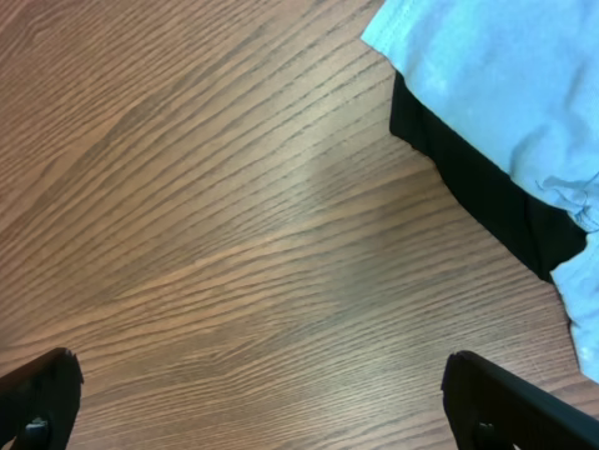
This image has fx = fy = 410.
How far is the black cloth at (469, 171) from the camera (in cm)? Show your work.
True size: about 13.3 cm
Opposite edges: (392, 102), (568, 259)
Size in the image = sqrt((568 - 392)^2 + (259 - 102)^2) = 236 px
Distance from the camera = focal length * true size / size in the image = 410 * 13.3 / 236 = 23.1 cm
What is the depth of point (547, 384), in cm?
25.8
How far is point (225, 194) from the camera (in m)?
0.285
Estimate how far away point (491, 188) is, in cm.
23.1
